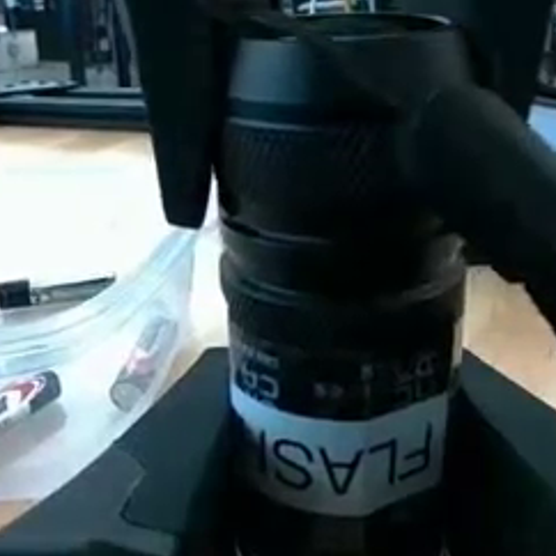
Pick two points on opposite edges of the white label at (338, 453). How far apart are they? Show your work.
Actual span: about 1.9 cm
Edges: (249, 451), (442, 457)
Span in the image = sqrt((442 - 249)^2 + (457 - 451)^2) = 193 px
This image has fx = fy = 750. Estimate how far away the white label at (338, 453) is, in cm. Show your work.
Depth = focal length * actual span / span in the image = 750 * 1.9 / 193 = 7.4 cm
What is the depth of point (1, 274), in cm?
30.0
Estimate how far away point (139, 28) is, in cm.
7.5
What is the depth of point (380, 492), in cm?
8.1
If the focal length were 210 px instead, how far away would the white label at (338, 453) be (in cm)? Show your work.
Depth = focal length * actual span / span in the image = 210 * 1.9 / 193 = 2.1 cm
